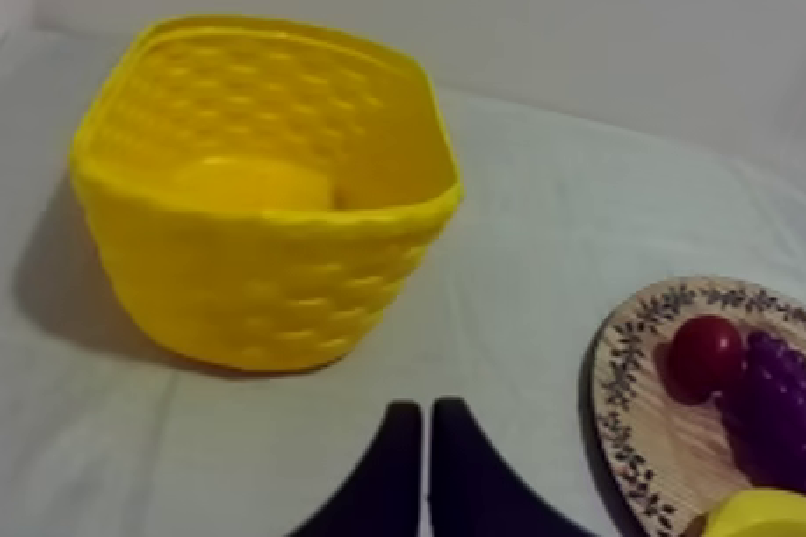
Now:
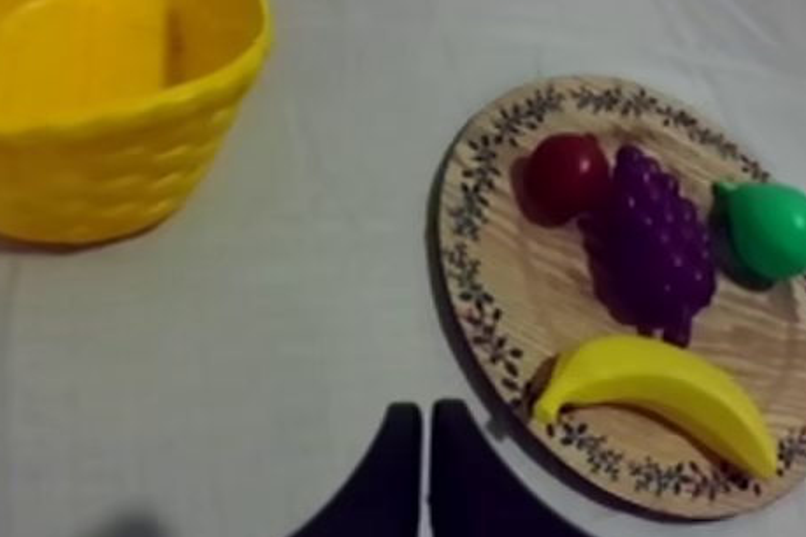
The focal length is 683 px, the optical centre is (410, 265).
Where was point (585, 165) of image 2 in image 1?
[724, 343]
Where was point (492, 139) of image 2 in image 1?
[635, 326]
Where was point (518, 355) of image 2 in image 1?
[671, 511]
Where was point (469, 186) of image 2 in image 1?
[618, 364]
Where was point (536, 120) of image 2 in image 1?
[672, 312]
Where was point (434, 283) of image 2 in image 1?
[588, 447]
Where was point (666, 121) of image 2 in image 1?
[785, 317]
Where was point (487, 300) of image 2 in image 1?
[639, 462]
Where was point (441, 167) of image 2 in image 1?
[591, 347]
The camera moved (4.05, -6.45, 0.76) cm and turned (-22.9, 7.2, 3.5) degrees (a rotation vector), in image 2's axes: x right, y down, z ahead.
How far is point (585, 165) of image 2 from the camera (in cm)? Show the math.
In image 1: (724, 343)
Lens distortion: too large to triangulate
Estimated depth: about 39.2 cm
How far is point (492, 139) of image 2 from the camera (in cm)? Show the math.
In image 1: (635, 326)
Lens distortion: too large to triangulate
Estimated depth: about 42.9 cm
